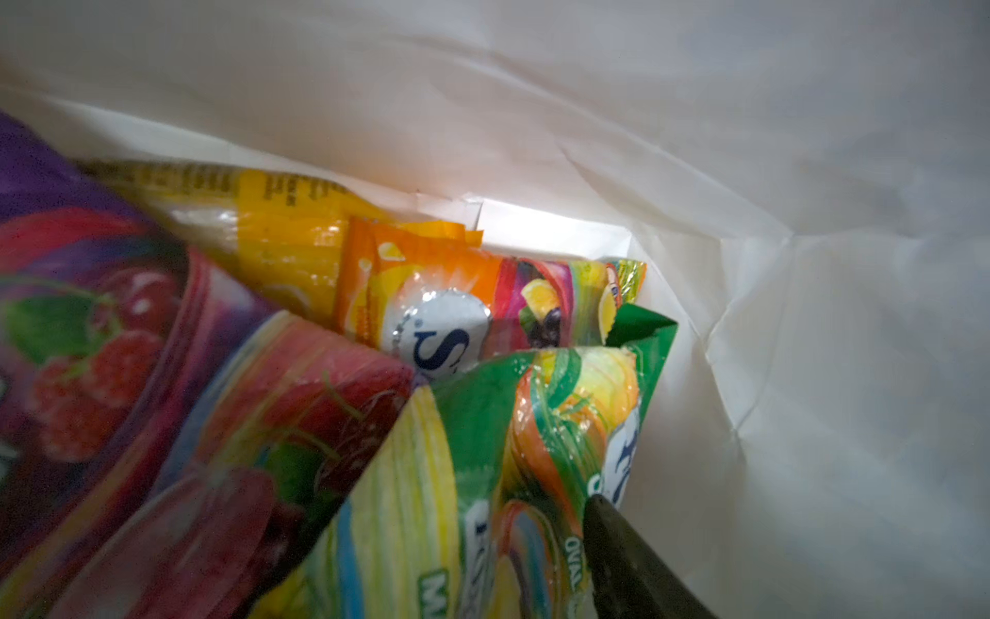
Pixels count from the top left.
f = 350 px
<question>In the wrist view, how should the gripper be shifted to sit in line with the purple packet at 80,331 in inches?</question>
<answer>left 3.1, up 2.1</answer>
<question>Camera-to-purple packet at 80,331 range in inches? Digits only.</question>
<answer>2.7</answer>
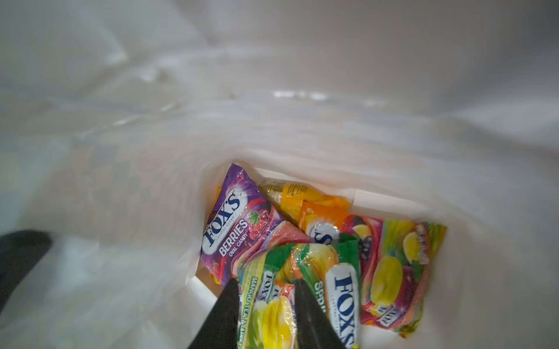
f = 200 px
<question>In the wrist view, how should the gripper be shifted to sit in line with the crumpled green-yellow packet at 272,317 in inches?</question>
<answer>right 0.2, down 4.5</answer>
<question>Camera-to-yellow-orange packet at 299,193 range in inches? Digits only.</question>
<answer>10.1</answer>
